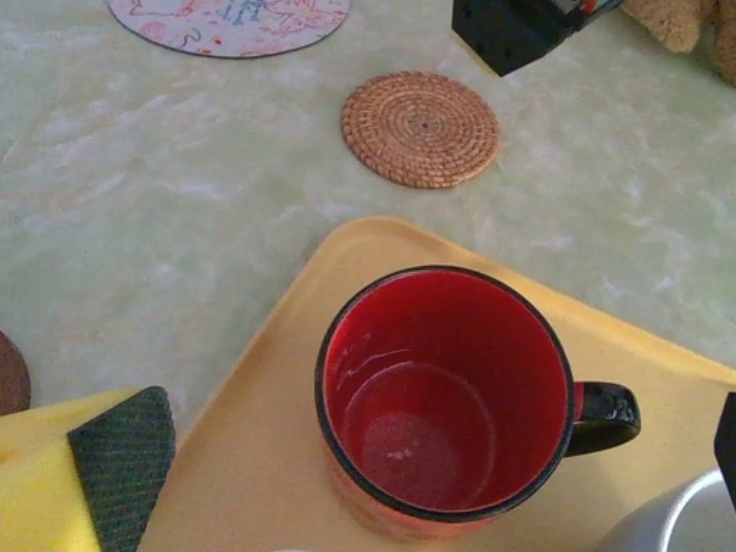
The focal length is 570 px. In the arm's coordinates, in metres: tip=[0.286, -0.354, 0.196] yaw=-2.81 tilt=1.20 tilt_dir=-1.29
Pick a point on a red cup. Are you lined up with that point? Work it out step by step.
Red cup: pixel (439, 397)
Where the gripper would land if lowered vertically: (398, 502)
Gap right in the image: about 0.022 m
Gap up in the image: about 0.061 m
Image right, in the arm's axes = (cos(yaw), sin(yaw)) = (cos(-2.81), sin(-2.81)) = (-0.946, -0.326)
Image up, in the arm's axes = (-sin(yaw), cos(yaw)) = (0.326, -0.946)
Move = gap right * image right + gap up * image up = 0.022 * (-0.946, -0.326) + 0.061 * (0.326, -0.946) = (-0.001, -0.065) m
Target = tip + move = (0.286, -0.354) + (-0.001, -0.065) = (0.285, -0.419) m
Distance to move = sqrt((-0.001)^2 + (-0.065)^2) = 0.065 m
Lined up (within 0.02 m)? 0.065 >= 0.02, so no
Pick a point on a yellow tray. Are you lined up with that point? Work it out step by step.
Yellow tray: pixel (270, 430)
Where the gripper would land if lowered vertically: (398, 502)
Gap right in the image: about -0.053 m
Gap up in the image: about 0.043 m
Image right, in the arm's axes = (cos(yaw), sin(yaw)) = (cos(-2.81), sin(-2.81)) = (-0.946, -0.326)
Image up, in the arm's axes = (-sin(yaw), cos(yaw)) = (0.326, -0.946)
Move = gap right * image right + gap up * image up = -0.053 * (-0.946, -0.326) + 0.043 * (0.326, -0.946) = (0.064, -0.023) m
Target = tip + move = (0.286, -0.354) + (0.064, -0.023) = (0.350, -0.377) m
Distance to move = sqrt(0.064^2 + (-0.023)^2) = 0.068 m
Lined up (within 0.02 m)? 0.068 >= 0.02, so no
